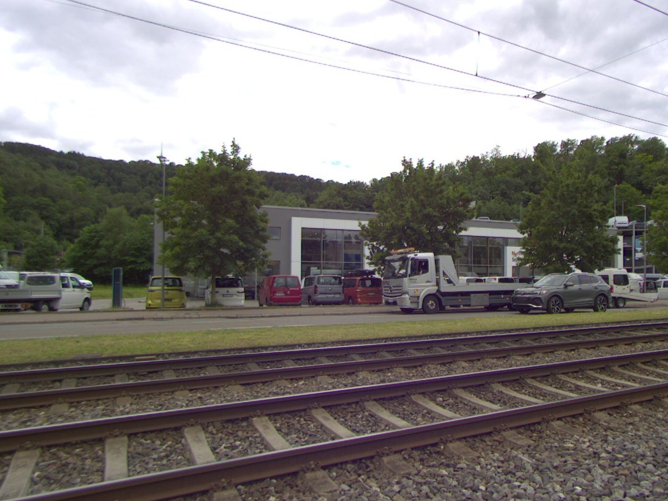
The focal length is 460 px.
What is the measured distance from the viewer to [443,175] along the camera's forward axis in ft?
81.6

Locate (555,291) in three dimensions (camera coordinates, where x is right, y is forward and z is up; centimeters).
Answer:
(889, 1793, -156)

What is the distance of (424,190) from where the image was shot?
82.9ft

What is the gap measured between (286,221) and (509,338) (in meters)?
28.5

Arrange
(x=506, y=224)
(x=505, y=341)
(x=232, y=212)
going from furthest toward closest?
(x=506, y=224)
(x=232, y=212)
(x=505, y=341)

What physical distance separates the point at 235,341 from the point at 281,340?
2.91 ft

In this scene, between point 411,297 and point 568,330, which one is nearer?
point 568,330

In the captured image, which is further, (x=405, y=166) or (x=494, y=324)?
(x=405, y=166)

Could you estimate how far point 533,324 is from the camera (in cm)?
1194

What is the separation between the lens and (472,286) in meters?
20.8

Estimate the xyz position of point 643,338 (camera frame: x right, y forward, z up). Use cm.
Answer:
(678, 967, -186)

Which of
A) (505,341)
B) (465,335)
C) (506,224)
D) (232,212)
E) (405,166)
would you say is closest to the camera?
(505,341)

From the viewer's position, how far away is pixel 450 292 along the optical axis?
19.8 meters

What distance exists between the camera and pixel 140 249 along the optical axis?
77813 mm

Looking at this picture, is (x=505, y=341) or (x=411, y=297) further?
(x=411, y=297)

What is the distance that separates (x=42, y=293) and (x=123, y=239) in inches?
2298

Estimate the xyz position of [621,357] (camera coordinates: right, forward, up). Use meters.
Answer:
(4.88, 7.47, -1.74)

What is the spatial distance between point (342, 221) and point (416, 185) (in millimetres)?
13759

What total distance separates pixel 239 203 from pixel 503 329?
14385 mm

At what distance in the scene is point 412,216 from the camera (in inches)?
939

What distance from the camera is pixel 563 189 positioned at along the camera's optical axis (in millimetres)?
28579

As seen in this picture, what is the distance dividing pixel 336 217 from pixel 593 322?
89.7ft

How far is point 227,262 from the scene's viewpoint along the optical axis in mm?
20792
